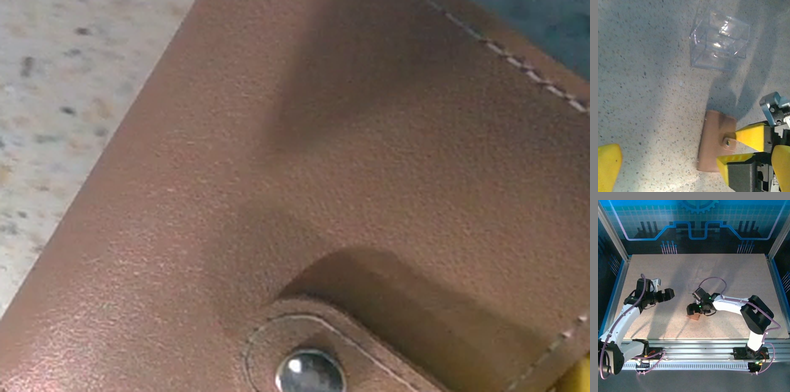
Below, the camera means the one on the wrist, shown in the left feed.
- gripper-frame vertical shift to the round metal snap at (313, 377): Up by 0.3 centimeters
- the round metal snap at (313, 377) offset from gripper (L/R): Right by 0.7 centimeters
